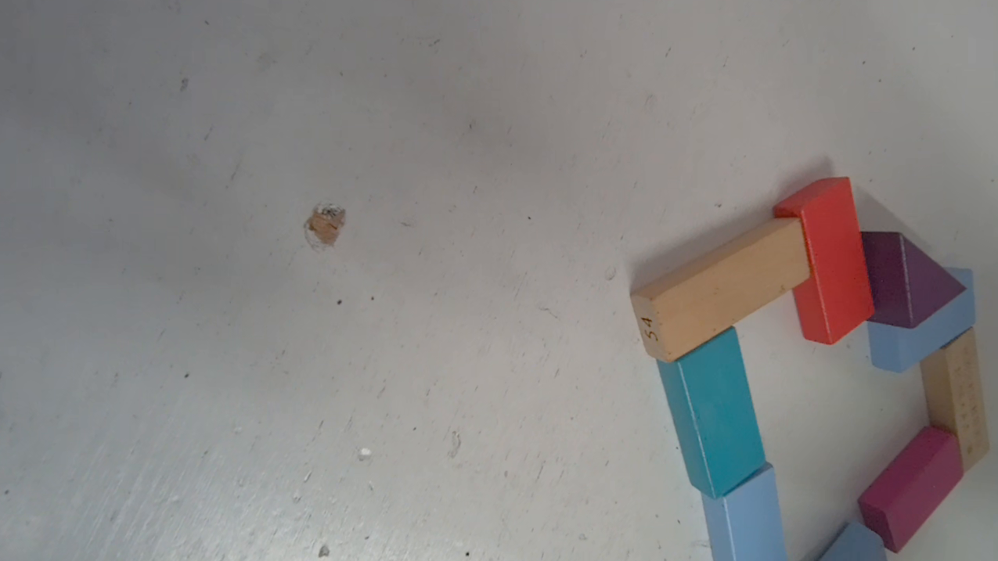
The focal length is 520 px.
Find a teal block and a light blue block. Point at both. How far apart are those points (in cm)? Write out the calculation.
Teal block: at (704, 379), depth ≈ 20.4 cm
Light blue block: at (896, 347), depth ≈ 25.3 cm
Offset across the image ≈ 11.0 cm
Depth offset = 25.3 - 20.4 = 4.9 cm
Distance = √(offset across the image² + depth offset²) = √(11.0² + 4.9²) = 12.0 cm
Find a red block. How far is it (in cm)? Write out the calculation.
Pixel: (834, 298)
Edge pixels: (809, 185), (841, 337)
Size in the image = √((841 - 809)² + (337 - 185)²) = 155 px
Physical size ≈ 6.5 cm
Depth = focal length × physical size / size in the image = 520 × 6.5 / 155 = 21.8 cm
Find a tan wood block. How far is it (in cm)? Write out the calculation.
Pixel: (755, 268)
Edge pixels: (706, 254), (740, 318)
Size in the image = √((740 - 706)² + (318 - 254)²) = 72 px
Physical size ≈ 2.8 cm
Depth = focal length × physical size / size in the image = 520 × 2.8 / 72 = 20.2 cm
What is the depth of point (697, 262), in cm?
20.7
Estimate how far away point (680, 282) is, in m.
0.20
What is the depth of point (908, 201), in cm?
26.9
